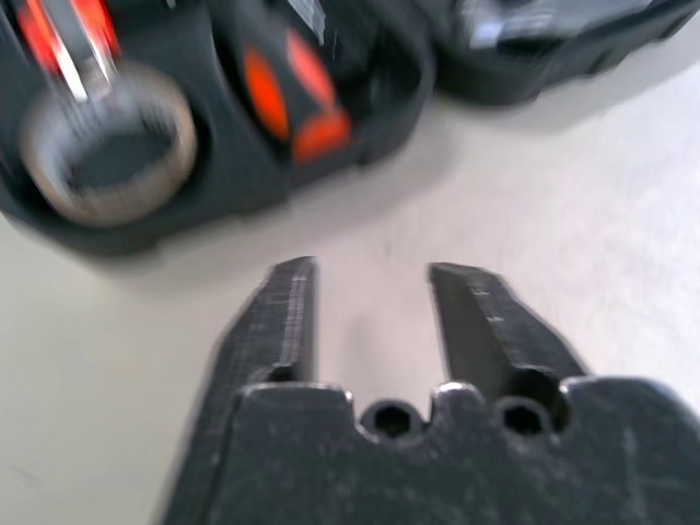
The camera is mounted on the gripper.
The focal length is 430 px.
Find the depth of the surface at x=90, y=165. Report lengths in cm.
Estimated at 14 centimetres.
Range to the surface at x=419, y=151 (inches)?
Looks like 7 inches.
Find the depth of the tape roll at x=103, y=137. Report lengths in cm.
About 14 centimetres.
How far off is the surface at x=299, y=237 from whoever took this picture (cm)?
About 15 centimetres from the camera.
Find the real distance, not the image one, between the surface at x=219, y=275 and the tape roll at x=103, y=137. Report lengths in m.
About 0.06 metres, straight-line.
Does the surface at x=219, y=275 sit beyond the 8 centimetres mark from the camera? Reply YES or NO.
YES
